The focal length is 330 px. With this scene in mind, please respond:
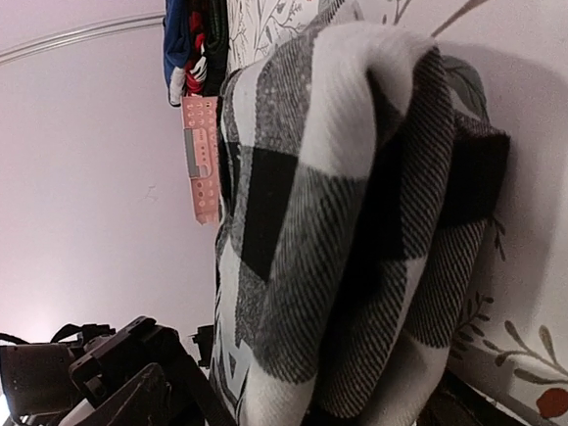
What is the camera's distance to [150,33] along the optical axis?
0.74 metres

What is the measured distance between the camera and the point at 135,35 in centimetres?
73.5

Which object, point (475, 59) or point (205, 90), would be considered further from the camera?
point (205, 90)

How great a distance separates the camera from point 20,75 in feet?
2.17

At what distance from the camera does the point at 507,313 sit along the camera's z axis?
0.06 metres

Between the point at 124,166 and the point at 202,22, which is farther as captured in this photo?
the point at 124,166

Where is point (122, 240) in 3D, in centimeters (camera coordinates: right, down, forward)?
(-40.8, 7.0, 77.9)

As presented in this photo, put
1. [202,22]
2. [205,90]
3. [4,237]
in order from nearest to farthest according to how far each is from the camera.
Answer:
[202,22] < [205,90] < [4,237]

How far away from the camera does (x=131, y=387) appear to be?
77mm

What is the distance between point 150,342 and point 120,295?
728 millimetres

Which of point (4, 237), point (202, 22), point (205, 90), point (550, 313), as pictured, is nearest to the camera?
point (550, 313)

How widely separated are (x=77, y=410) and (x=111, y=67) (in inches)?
32.68

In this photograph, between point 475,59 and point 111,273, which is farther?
point 111,273

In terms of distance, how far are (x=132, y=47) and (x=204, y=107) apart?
428 mm

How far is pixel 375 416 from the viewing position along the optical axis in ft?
0.21

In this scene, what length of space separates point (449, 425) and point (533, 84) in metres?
0.08

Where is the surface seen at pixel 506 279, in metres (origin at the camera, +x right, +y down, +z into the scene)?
(0.051, 0.015, 0.064)

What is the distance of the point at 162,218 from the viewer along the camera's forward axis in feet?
2.63

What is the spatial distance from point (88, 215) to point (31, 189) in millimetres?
185

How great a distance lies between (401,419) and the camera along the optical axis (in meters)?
0.06

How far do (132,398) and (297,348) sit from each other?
0.05 metres

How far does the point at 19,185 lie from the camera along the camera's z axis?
2.269ft

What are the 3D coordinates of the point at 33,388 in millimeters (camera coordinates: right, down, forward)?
(-177, 124, 167)
